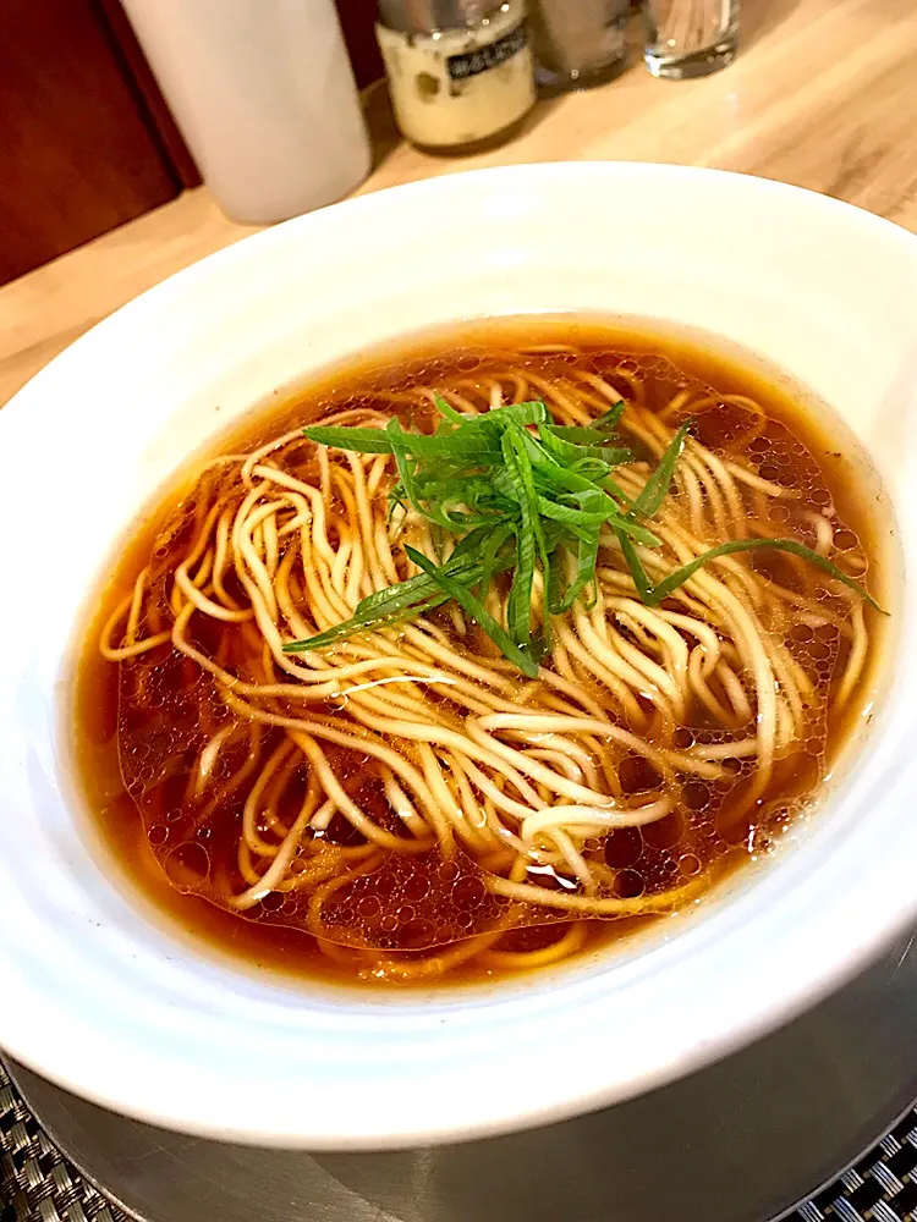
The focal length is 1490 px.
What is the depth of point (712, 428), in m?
0.344
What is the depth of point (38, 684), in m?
0.317
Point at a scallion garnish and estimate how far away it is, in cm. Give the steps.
Position in the image: (523, 519)
Edges: (303, 431), (876, 603)
Size in pixels = √((876 − 303)² + (603 − 431)²) = 598 px
Actual size ≈ 12.3 cm
Depth = focal length × actual size ÷ size in pixels = 1490 × 12.3 ÷ 598 = 30.6 cm
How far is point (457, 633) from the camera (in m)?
0.319
